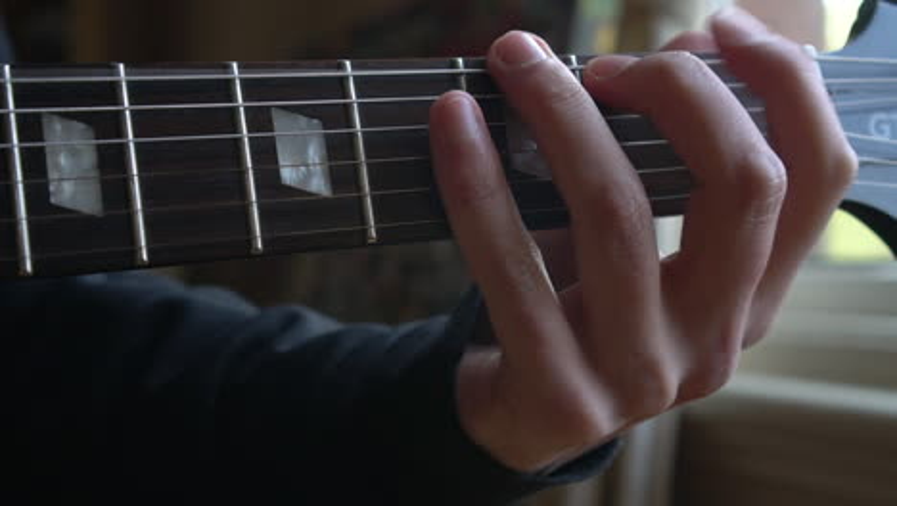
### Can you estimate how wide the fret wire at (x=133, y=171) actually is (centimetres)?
Looks like 0.2 centimetres.

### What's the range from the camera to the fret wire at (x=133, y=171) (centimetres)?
Roughly 30.8 centimetres.

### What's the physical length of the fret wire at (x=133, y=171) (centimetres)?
Around 4.9 centimetres long.

